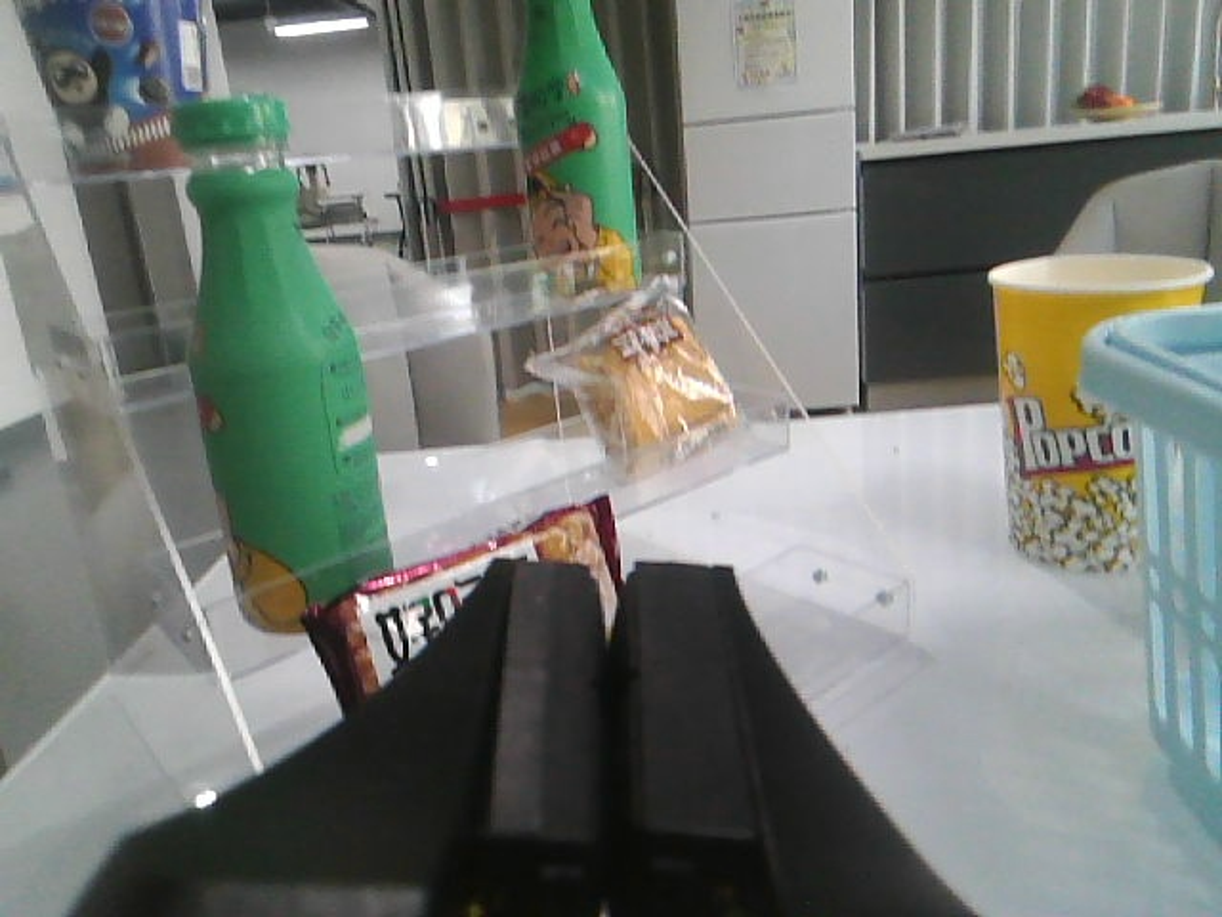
(1) Before I do anything, I need to know how wide the snack packet located at (646, 383) is. (in m)
Solution: About 0.079 metres
(2) Distance from the green bottle located at (277, 377) to the yellow popcorn cup located at (1072, 491) in m?
Solution: About 0.448 metres
(3) Please tell me the depth of the green bottle located at (277, 377) as seen from the camera. (in m)
Solution: About 0.363 metres
(4) What's the depth of the snack packet located at (646, 383) in this frame in m?
Solution: About 0.511 metres
